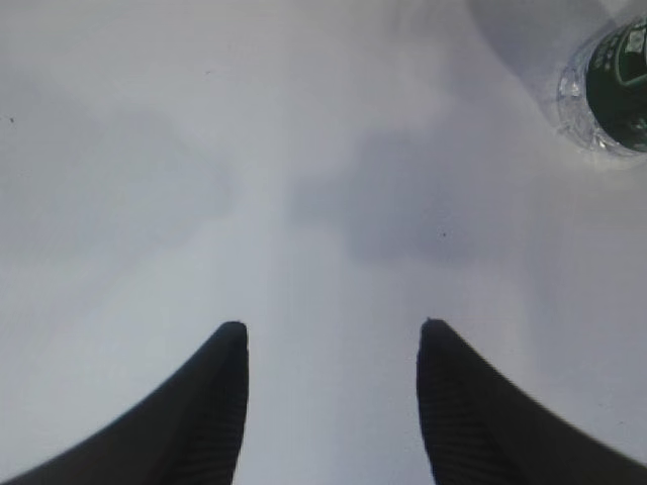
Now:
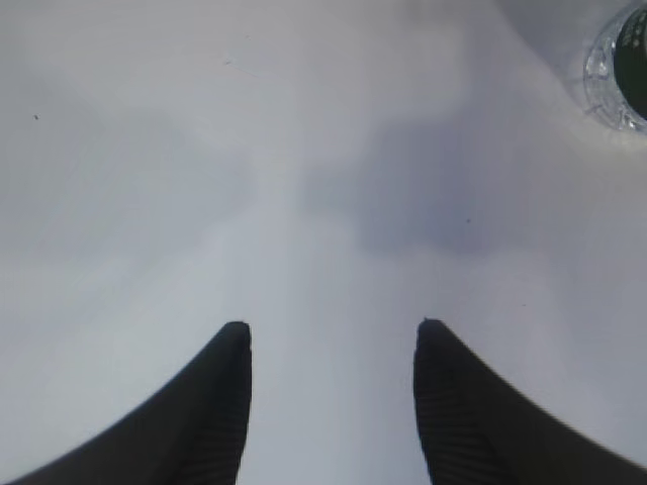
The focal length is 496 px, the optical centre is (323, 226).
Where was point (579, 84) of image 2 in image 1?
[553, 104]
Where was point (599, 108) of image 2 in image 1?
[572, 127]
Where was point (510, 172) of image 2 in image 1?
[485, 187]
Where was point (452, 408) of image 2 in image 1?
on the gripper
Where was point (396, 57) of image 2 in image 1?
[377, 72]
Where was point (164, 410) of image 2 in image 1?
on the gripper
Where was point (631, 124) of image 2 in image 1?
[602, 144]
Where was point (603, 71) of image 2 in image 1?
[575, 92]
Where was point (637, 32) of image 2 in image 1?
[608, 56]
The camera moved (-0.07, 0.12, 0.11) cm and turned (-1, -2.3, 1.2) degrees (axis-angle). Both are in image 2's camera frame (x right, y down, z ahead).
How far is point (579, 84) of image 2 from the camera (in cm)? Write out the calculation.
In image 1: (553, 104)
Lens distortion: small
Corrected for the turn = (553, 104) rotated by (1, 2.3, -1.2) degrees = (576, 87)
Shift in x = 576 - 579 = -3 px, too small to triangulate
Depth by eye ~ 24.8 cm
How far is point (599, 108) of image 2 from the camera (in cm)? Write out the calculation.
In image 1: (572, 127)
Lens distortion: small
Corrected for the turn = (572, 127) rotated by (1, 2.3, -1.2) degrees = (596, 110)
Shift in x = 596 - 599 = -3 px, too small to triangulate
Depth by eye ~ 24.2 cm
